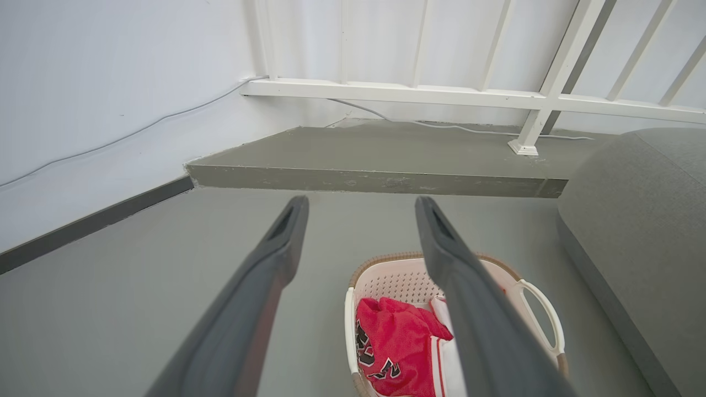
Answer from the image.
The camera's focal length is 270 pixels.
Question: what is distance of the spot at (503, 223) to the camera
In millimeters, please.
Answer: 705

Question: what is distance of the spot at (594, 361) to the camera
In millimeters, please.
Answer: 446

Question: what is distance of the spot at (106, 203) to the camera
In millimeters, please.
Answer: 631

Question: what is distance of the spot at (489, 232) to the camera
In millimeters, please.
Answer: 679

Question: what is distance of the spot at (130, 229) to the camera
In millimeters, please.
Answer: 643

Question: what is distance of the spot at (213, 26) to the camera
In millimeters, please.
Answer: 595

